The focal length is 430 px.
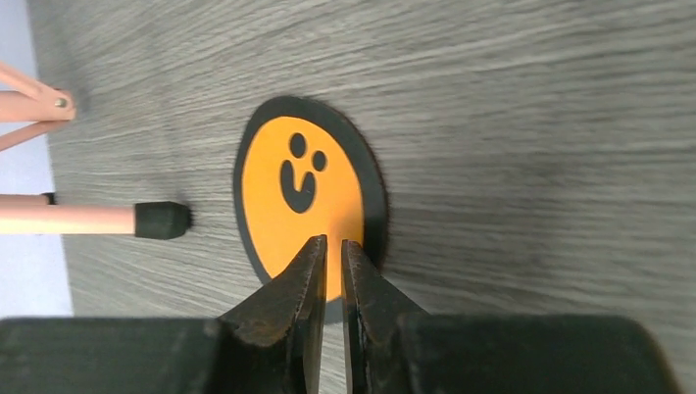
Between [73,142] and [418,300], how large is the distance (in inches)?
11.61

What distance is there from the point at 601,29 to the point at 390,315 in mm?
82

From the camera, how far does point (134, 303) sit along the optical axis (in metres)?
0.281

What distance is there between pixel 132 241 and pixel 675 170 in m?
0.278

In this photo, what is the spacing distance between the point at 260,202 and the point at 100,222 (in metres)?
0.082

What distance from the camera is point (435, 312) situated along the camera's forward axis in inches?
5.41

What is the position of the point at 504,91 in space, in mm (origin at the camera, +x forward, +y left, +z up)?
(115, -42, 28)

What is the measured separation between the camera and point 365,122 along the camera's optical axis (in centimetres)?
14.5

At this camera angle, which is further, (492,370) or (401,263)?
(401,263)

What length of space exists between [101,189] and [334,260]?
21.5 cm

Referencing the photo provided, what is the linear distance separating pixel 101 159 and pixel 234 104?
153mm

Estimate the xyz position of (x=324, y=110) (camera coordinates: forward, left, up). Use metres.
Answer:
(0.153, 0.008, 0.031)

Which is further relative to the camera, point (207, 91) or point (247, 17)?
point (207, 91)

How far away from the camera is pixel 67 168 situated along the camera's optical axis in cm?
32.5

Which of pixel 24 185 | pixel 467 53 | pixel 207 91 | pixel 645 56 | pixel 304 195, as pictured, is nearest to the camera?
pixel 645 56

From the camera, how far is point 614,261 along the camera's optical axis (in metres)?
0.104

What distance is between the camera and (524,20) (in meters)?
0.110

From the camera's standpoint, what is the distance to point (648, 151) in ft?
0.319

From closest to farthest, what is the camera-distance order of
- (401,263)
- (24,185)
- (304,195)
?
(401,263) → (304,195) → (24,185)

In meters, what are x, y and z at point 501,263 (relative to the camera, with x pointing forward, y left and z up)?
(0.122, -0.044, -0.019)

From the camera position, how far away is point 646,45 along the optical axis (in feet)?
0.312

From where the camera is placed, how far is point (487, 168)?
0.121m

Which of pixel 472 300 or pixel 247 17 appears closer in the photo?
pixel 472 300
